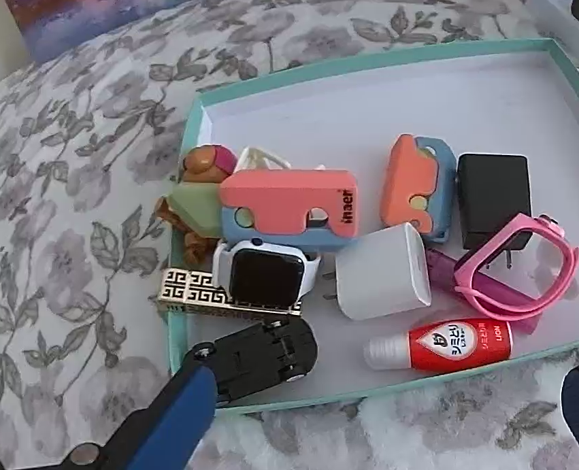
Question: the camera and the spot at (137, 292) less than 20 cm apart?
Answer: No

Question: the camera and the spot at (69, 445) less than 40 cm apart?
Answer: Yes

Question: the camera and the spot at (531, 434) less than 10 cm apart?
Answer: No

